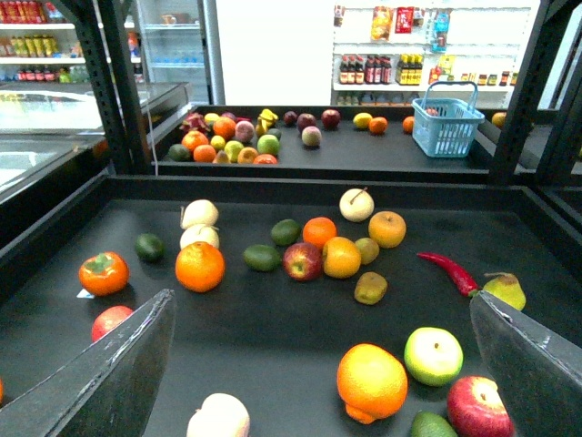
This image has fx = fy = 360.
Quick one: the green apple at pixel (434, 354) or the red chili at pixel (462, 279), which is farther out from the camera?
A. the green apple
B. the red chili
B.
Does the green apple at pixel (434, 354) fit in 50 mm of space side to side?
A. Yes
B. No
B.
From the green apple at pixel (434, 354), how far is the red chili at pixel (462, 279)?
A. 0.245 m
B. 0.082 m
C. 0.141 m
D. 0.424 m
A.
